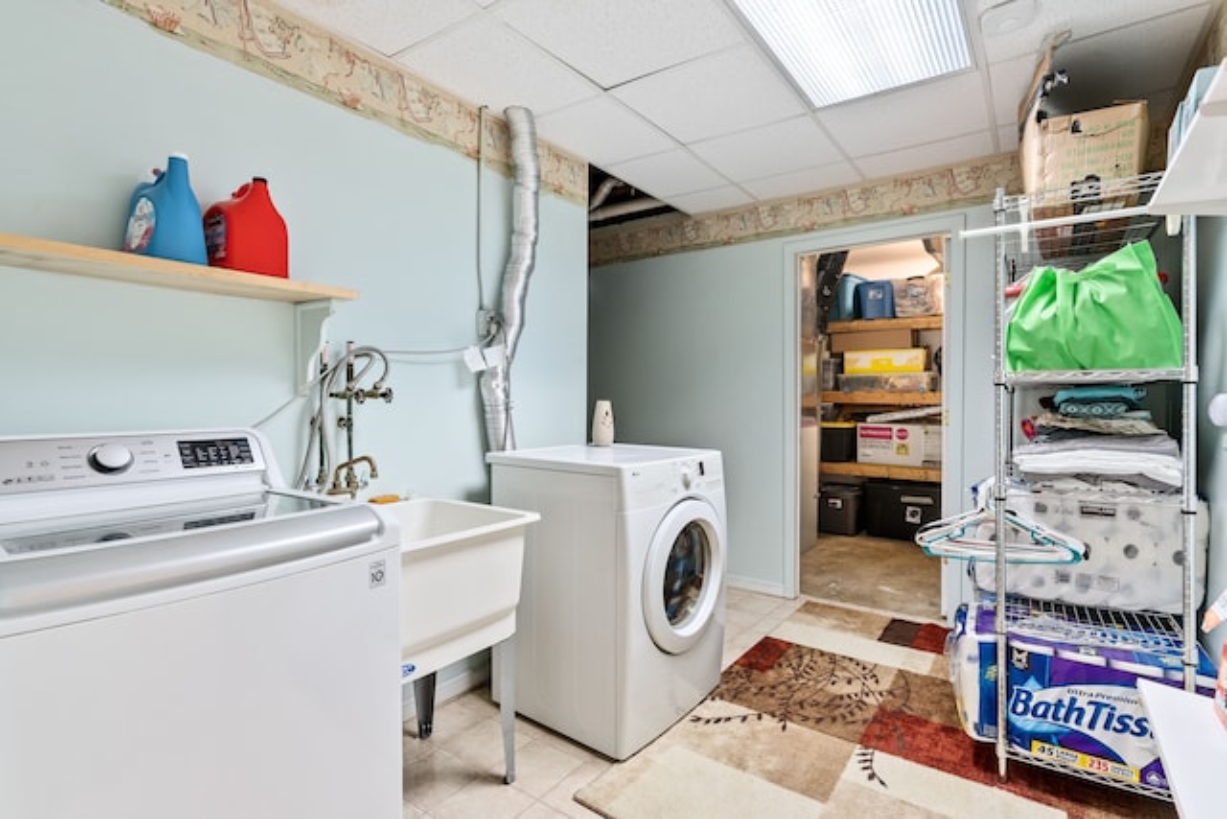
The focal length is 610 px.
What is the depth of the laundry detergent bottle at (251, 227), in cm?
158.2
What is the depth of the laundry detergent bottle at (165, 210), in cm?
145.7
